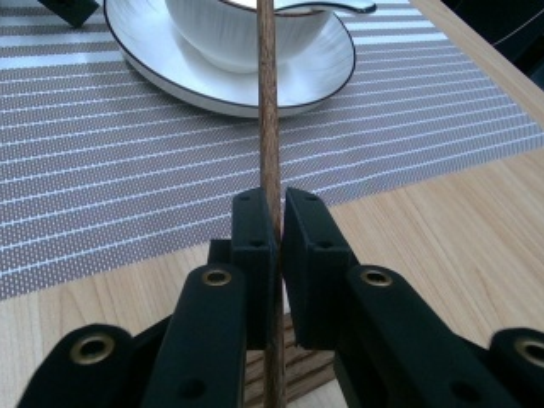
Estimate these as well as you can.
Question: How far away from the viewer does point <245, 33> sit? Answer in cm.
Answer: The depth is 20.6 centimeters.

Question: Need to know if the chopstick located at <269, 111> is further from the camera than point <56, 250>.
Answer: No.

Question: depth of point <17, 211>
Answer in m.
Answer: The depth is 0.169 meters.

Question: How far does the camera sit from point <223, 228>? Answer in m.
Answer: Close to 0.200 meters.

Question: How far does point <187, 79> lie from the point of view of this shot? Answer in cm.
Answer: Looks like 24.7 centimeters.

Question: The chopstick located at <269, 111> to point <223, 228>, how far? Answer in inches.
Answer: My estimate is 3.7 inches.

